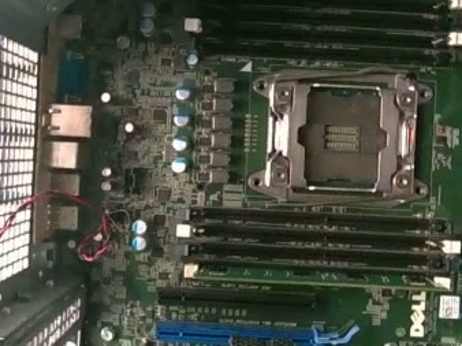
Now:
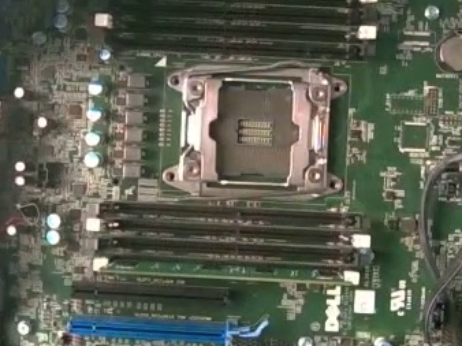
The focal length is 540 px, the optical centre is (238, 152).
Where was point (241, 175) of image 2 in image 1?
[327, 181]
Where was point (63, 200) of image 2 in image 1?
[147, 205]
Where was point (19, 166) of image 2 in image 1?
[106, 171]
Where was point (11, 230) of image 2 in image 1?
[98, 236]
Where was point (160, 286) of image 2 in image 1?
[245, 292]
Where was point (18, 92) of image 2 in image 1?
[104, 96]
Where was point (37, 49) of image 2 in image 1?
[121, 54]
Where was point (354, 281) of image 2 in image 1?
[446, 286]
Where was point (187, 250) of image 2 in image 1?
[273, 256]
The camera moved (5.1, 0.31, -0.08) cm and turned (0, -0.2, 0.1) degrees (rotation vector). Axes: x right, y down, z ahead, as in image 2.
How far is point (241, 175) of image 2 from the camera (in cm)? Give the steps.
Match in image 1: (327, 181)
Lens distortion: small
Without the rotation = (327, 181) rotated by (0, 0.2, -0.1) degrees = (329, 181)
Shift in x = 329 - 241 = 88 px
Pixels from centre = 329 - 238 = 91 px
Depth = (focal length * move right - pixels from centre * move ahead) / shift = (540 * 5.1 - 91 * (-0.08)) / 88 = (2754 - (-7.28)) / 88 = 2761.28 / 88 = 31.4 cm
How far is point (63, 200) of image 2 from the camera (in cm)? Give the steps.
Match in image 1: (147, 205)
Lens distortion: small
Without the rotation = (147, 205) rotated by (0, 0.2, -0.1) degrees = (149, 205)
Shift in x = 149 - 63 = 86 px
Pixels from centre = 149 - 238 = -89 px
Depth = (focal length * move right - pixels from centre * move ahead) / shift = (540 * 5.1 - (-89) * (-0.08)) / 86 = (2754 - 7.12) / 86 = 2746.88 / 86 = 31.9 cm
